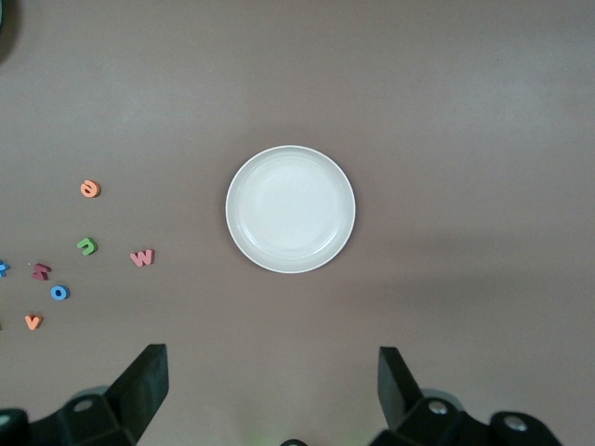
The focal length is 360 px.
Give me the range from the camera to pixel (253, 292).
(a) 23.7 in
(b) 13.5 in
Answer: (a) 23.7 in
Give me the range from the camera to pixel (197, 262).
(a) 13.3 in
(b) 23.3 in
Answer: (b) 23.3 in
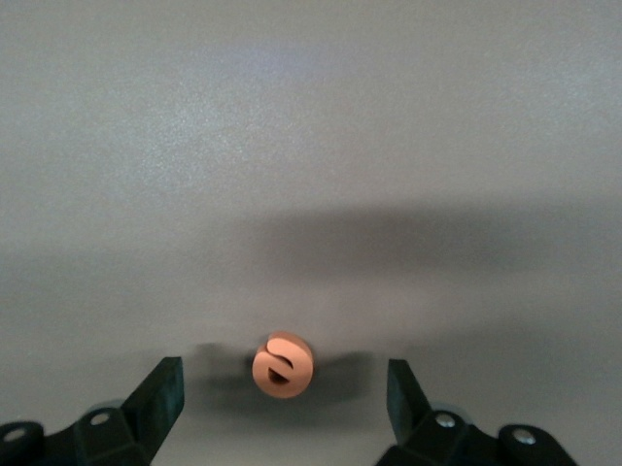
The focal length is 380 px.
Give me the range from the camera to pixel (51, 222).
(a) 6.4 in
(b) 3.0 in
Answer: (a) 6.4 in
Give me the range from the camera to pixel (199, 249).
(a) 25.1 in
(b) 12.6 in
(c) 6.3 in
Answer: (c) 6.3 in
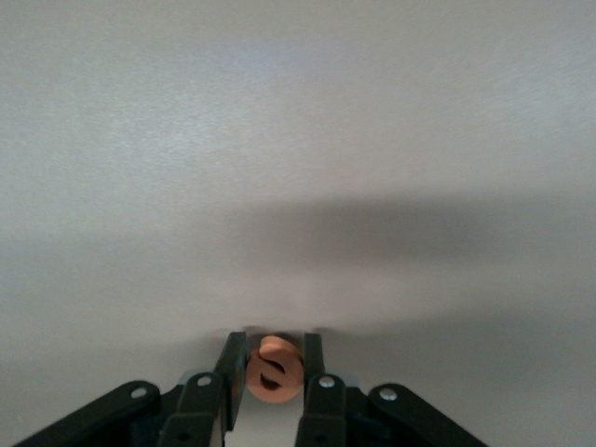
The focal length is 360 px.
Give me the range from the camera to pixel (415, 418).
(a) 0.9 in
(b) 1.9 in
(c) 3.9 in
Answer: (c) 3.9 in
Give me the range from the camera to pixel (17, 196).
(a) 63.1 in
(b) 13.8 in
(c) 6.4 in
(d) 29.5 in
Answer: (c) 6.4 in
